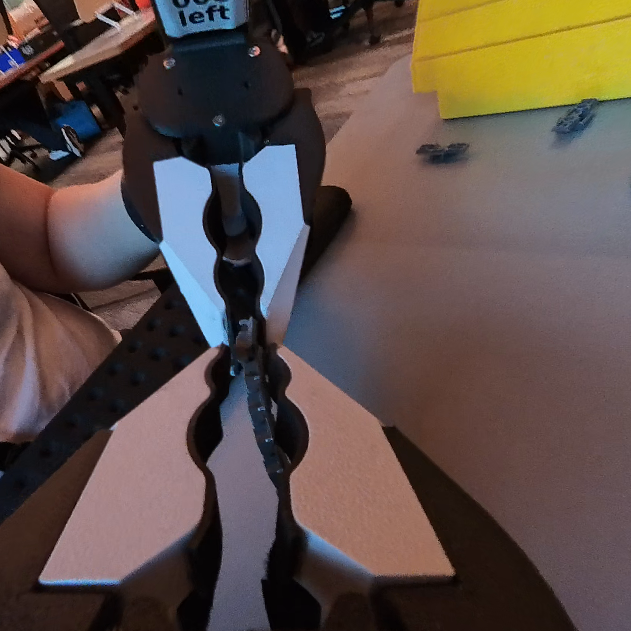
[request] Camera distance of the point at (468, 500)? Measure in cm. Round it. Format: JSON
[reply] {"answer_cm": 8}
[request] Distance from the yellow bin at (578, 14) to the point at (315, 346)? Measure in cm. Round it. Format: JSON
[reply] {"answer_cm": 27}
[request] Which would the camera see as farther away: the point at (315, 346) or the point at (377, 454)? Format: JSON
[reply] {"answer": "point at (315, 346)"}
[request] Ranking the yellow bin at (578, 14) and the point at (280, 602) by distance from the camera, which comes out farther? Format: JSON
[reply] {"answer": "yellow bin at (578, 14)"}
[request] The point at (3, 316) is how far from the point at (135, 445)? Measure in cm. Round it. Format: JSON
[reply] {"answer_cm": 31}
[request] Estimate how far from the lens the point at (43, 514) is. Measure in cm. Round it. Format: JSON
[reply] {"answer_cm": 6}
